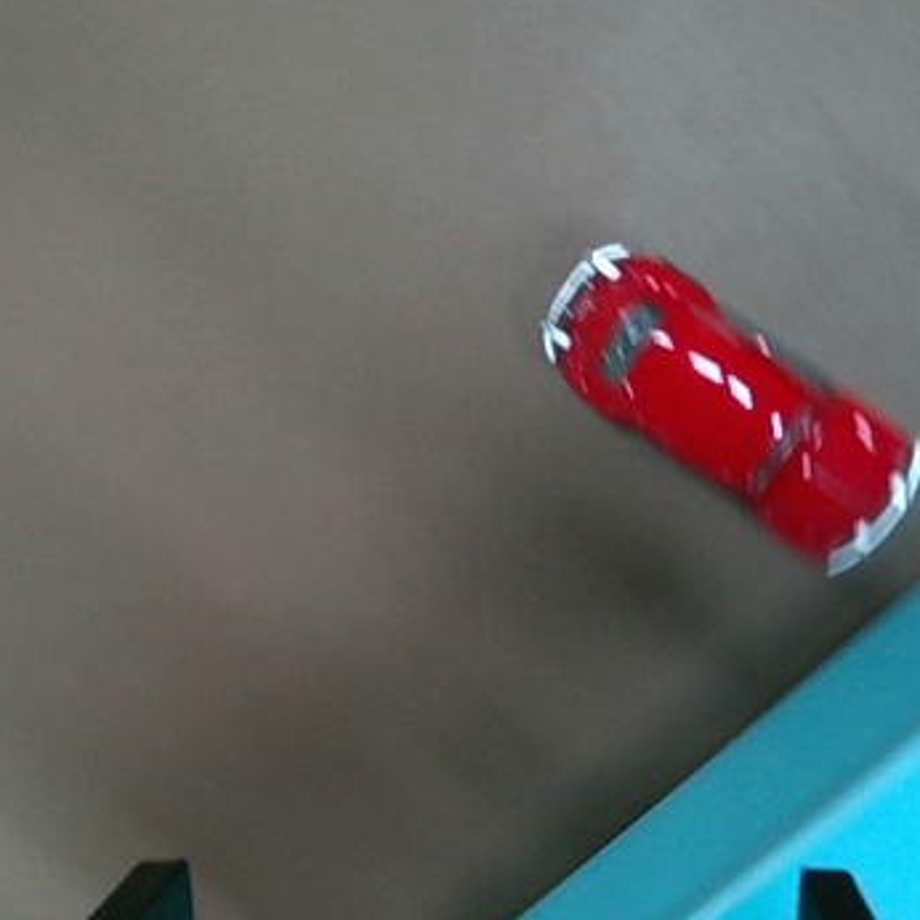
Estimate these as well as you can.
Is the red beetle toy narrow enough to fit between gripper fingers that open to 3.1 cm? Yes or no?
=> no
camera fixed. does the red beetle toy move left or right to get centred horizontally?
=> left
